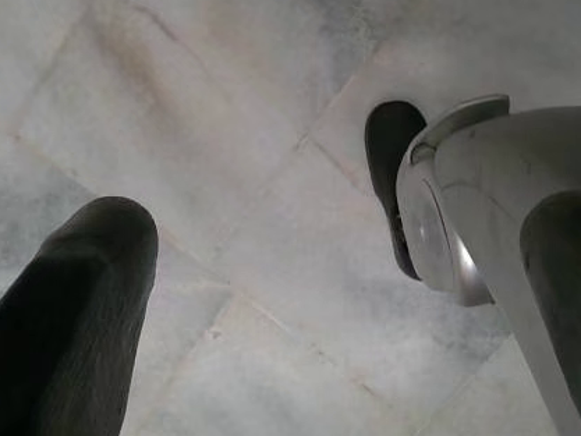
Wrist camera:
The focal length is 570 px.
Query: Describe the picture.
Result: A downward view of a pale tiled floor, with a dark rounded finger at the left and a grey device with a black rounded part at the right.
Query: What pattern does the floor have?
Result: It has cloudy, marble-like mottling with thin joint lines between the tiles.
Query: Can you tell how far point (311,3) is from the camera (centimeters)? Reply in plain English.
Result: The depth is 55.6 centimetres.
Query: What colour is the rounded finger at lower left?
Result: Black or very dark grey.
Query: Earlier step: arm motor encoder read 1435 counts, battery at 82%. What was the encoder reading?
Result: 1435 counts
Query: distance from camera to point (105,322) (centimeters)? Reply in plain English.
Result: About 7.4 centimetres.
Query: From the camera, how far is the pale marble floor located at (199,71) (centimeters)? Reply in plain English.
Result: It's roughly 58.1 centimetres from the lens.
